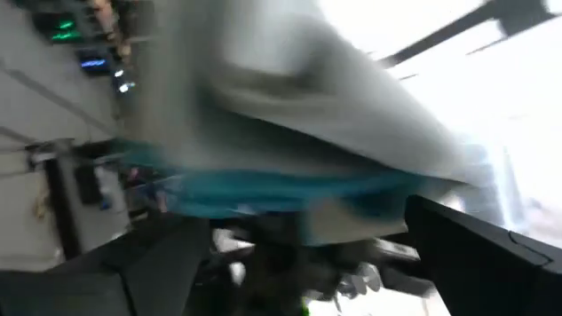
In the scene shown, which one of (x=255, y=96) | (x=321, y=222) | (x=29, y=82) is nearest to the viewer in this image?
(x=255, y=96)

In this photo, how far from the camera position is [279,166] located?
98 mm

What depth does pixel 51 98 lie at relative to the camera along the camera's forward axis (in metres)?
3.139

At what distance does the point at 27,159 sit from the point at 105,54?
398.6cm

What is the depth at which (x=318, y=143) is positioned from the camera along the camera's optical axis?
10.1 cm

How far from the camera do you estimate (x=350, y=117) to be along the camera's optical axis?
9.4 centimetres

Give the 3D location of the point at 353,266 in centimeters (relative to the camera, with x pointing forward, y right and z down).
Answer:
(19.4, 5.0, 7.4)

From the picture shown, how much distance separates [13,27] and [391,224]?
416.4 centimetres

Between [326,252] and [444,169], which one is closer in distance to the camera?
[444,169]

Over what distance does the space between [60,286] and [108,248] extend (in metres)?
0.023

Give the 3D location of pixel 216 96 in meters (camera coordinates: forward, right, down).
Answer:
(0.085, -0.019, -0.018)

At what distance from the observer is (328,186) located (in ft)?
0.344

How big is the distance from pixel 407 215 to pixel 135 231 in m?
0.092

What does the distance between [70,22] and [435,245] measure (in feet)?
15.157

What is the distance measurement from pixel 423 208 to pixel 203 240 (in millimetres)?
76

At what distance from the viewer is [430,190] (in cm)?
10.9

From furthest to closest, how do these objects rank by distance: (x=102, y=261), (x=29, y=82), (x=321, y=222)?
(x=29, y=82) > (x=321, y=222) > (x=102, y=261)

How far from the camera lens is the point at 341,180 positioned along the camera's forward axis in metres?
0.105

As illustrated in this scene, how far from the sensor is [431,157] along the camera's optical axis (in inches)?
3.96

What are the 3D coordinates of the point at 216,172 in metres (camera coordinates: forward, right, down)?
(0.092, -0.021, 0.005)

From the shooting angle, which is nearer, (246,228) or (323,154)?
(323,154)

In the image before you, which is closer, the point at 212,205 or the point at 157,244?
the point at 157,244

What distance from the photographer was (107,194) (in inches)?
32.29
